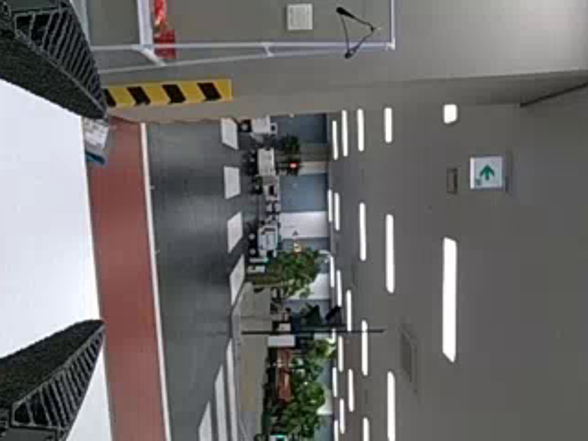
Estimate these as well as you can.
The point at 383,333 sits deeper in the scene than the point at 474,421, by 3.69 m.
Checking the point at 225,272 against the point at 127,298, the farther from the camera turns out to be the point at 225,272.
Between the point at 166,401 and the point at 408,39, the greater distance from the camera belongs to the point at 166,401.
The camera is separated from the point at 542,300 by 2.71 m.
